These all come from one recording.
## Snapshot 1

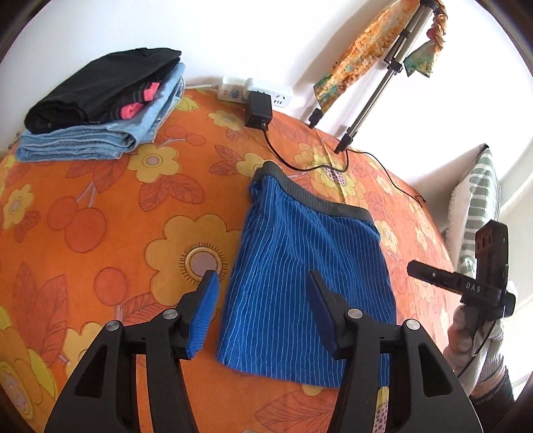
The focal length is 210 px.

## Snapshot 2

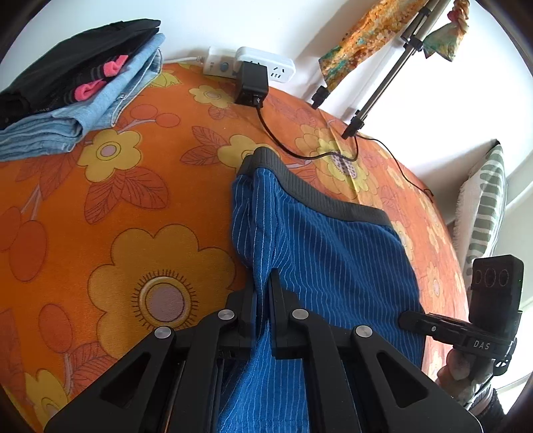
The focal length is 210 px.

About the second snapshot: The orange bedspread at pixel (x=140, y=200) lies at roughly 133 mm from the camera.
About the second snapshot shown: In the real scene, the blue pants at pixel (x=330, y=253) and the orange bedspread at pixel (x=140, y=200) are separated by 153 mm, point to point.
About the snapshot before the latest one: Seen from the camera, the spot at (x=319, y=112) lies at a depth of 406 mm.
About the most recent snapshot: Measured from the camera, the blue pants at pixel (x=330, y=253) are 158 mm away.
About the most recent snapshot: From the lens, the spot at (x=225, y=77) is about 290 mm away.
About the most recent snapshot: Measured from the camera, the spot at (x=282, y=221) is 155 mm away.
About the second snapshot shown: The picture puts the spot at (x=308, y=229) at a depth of 161 mm.
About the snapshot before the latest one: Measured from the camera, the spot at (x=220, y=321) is 148 mm away.
